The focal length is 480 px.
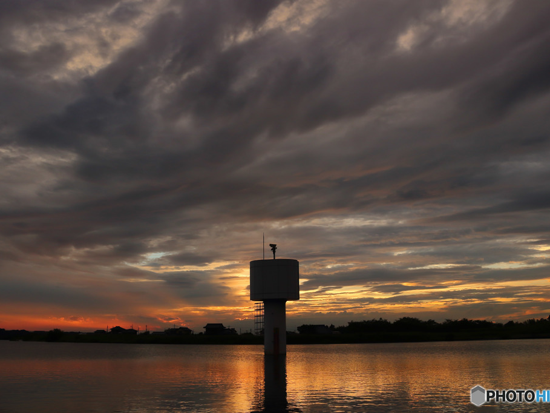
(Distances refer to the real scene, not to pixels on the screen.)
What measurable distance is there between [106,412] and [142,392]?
797cm

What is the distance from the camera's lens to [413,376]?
133 feet

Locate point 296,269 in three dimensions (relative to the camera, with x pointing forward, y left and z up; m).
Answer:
(62.26, -2.79, -8.23)

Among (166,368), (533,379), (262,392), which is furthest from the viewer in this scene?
(166,368)

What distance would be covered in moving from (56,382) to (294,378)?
18.9 metres

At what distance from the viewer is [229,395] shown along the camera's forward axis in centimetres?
2888

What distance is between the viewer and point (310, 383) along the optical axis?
35.4 metres

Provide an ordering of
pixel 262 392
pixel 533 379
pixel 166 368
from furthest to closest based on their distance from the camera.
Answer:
pixel 166 368, pixel 533 379, pixel 262 392

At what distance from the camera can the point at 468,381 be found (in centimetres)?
3645

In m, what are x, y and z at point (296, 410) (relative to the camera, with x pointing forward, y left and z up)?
(23.38, -1.02, -9.88)

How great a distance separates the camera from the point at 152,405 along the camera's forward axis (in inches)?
991

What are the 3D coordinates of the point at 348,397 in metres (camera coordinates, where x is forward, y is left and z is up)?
(28.17, -4.25, -11.14)

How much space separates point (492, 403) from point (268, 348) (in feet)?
133

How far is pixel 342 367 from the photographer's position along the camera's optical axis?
52.7 meters

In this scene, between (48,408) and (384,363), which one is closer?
(48,408)

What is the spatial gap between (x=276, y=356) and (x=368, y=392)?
33596 mm

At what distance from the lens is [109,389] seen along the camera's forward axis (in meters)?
32.8

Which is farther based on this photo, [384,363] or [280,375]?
[384,363]

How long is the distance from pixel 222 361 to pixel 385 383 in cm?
3580

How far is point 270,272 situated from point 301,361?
12.1m

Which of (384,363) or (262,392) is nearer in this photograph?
(262,392)

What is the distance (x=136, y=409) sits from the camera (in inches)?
934

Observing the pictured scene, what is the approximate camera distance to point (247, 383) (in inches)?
1398
